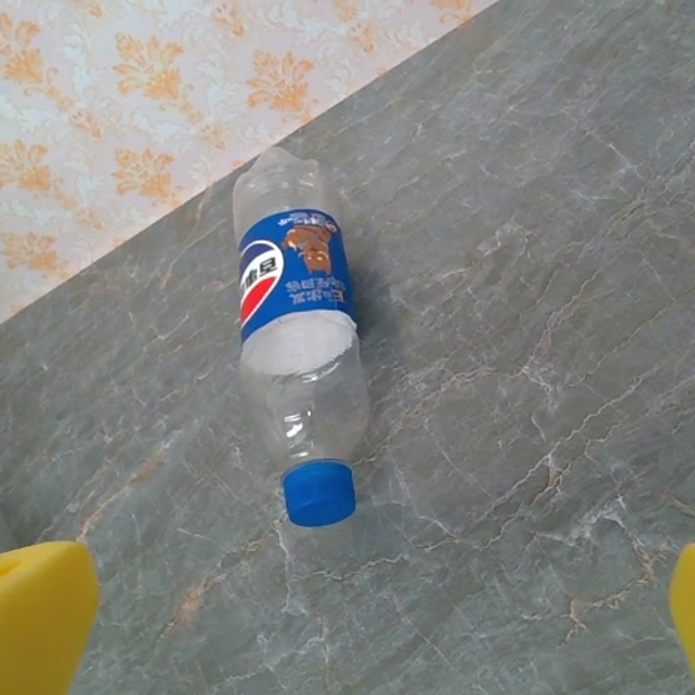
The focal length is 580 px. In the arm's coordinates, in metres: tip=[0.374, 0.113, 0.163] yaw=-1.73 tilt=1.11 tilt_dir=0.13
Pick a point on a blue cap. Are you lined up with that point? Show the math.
Blue cap: pixel (318, 486)
Where the gripper would land if it went straight down: (598, 653)
Gap right in the picture ~ -0.092 m
Gap up in the picture ~ 0.064 m
Picture right, in the arm's axes = (cos(yaw), sin(yaw)) = (cos(-1.73), sin(-1.73)) = (-0.159, -0.987)
Picture up, in the arm's axes = (-sin(yaw), cos(yaw)) = (0.987, -0.159)
Move = gap right * picture right + gap up * picture up = -0.092 * (-0.159, -0.987) + 0.064 * (0.987, -0.159) = (0.078, 0.081) m
Goal = tip + move = (0.374, 0.113) + (0.078, 0.081) = (0.452, 0.194) m
Length of the move = sqrt(0.078**2 + 0.081**2) = 0.112 m
Lined up (within 0.02 m)? 0.112 >= 0.02, so no
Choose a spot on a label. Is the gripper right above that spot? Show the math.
Label: pixel (294, 268)
Where the gripper would land if it went straight down: (598, 653)
Gap right in the picture ~ -0.103 m
Gap up in the picture ~ 0.177 m
Picture right, in the arm's axes = (cos(yaw), sin(yaw)) = (cos(-1.73), sin(-1.73)) = (-0.159, -0.987)
Picture up, in the arm's axes = (-sin(yaw), cos(yaw)) = (0.987, -0.159)
Move = gap right * picture right + gap up * picture up = -0.103 * (-0.159, -0.987) + 0.177 * (0.987, -0.159) = (0.191, 0.074) m
Goal = tip + move = (0.374, 0.113) + (0.191, 0.074) = (0.565, 0.187) m
Length of the move = sqrt(0.191**2 + 0.074**2) = 0.205 m
Lined up (within 0.02 m)? 0.205 >= 0.02, so no
